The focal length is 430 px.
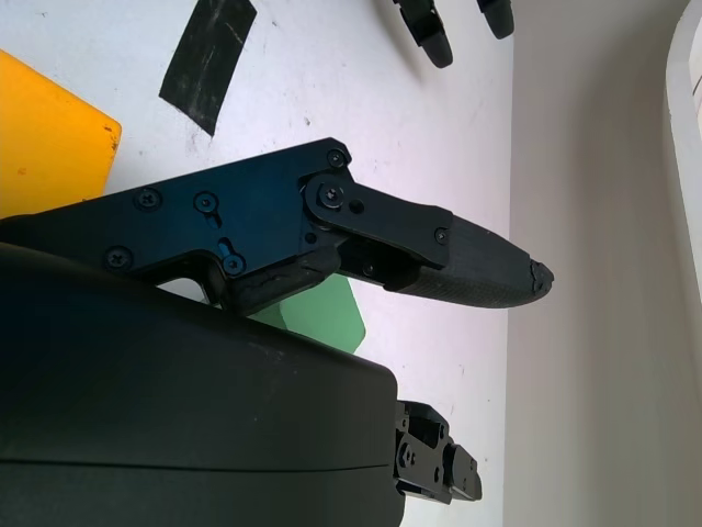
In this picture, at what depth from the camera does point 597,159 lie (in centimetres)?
96.3

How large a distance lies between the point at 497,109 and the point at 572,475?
25.70 inches

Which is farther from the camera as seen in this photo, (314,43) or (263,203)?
(314,43)

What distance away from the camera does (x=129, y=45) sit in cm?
16.7

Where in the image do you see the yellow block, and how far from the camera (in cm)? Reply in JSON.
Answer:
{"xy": [43, 137], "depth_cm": 9.7}

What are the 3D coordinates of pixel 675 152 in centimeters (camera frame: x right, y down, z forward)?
(55.5, -19.8, 75.3)

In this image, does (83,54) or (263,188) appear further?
(83,54)

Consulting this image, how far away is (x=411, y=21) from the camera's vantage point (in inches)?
14.85

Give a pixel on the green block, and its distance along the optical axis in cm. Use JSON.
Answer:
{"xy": [317, 313], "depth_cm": 17.6}

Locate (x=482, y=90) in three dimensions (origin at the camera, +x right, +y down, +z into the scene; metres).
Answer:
(0.186, -0.266, 0.657)

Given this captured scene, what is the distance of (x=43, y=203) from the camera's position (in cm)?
9.6

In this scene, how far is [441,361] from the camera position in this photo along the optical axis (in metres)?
0.426

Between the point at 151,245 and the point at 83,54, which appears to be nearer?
the point at 151,245

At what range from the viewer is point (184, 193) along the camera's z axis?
0.078 metres

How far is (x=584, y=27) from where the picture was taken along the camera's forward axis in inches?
39.89

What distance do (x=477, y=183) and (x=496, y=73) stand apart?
28.3 cm

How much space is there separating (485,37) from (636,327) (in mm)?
597

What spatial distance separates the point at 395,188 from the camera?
0.363m

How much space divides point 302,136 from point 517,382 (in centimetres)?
70.9
